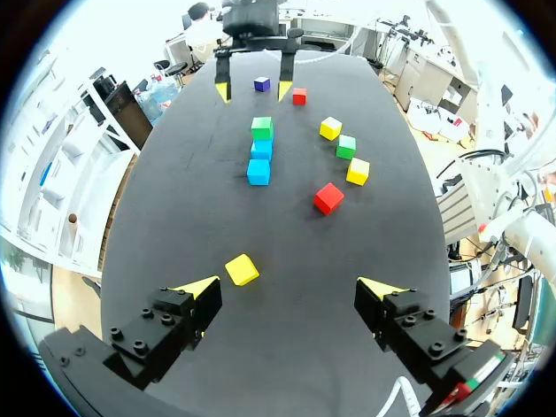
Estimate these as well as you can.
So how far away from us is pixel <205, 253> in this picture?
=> Around 26.1 cm.
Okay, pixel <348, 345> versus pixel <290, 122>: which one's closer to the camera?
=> Pixel <348, 345>.
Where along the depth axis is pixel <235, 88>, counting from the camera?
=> Around 44.5 cm.
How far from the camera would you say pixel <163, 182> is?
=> Around 32.2 cm.
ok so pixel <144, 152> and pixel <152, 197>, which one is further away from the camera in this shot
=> Pixel <144, 152>.
